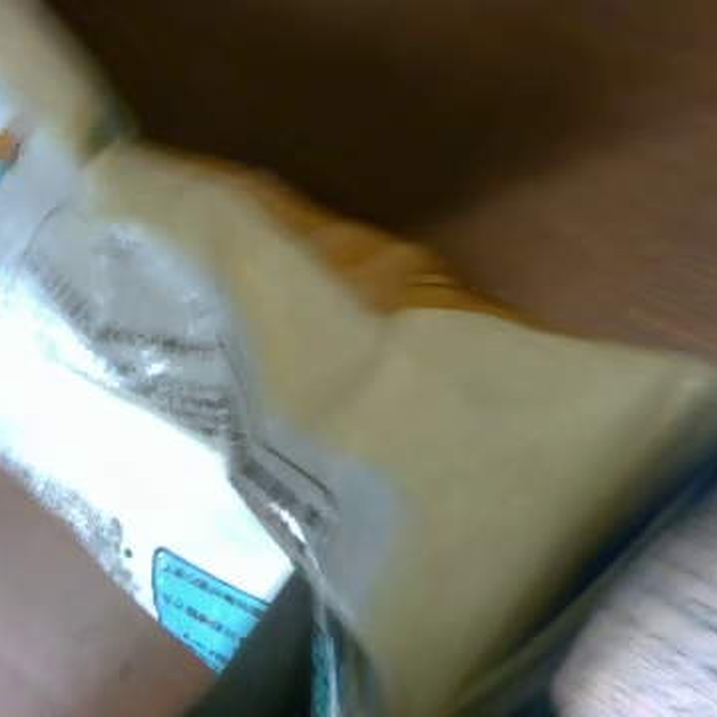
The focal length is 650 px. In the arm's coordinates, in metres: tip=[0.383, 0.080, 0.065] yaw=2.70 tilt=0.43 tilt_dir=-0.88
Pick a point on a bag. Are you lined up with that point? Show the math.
Bag: pixel (359, 397)
Where the gripper would land: (483, 429)
Gap right in the image ≈ -0.007 m
Gap up in the image ≈ 0.025 m
Image right, in the arm's axes = (cos(yaw), sin(yaw)) = (cos(2.70), sin(2.70)) = (-0.904, 0.427)
Image up, in the arm's axes = (-sin(yaw), cos(yaw)) = (-0.427, -0.904)
Move = gap right · image right + gap up · image up = -0.007 · (-0.904, 0.427) + 0.025 · (-0.427, -0.904) = (-0.004, -0.026) m
Target = tip + move = (0.383, 0.080) + (-0.004, -0.026) = (0.379, 0.054) m
Length of the move = √((-0.004)² + (-0.026)²) = 0.026 m
Lined up (within 0.02 m)? 0.026 ≥ 0.02, so no
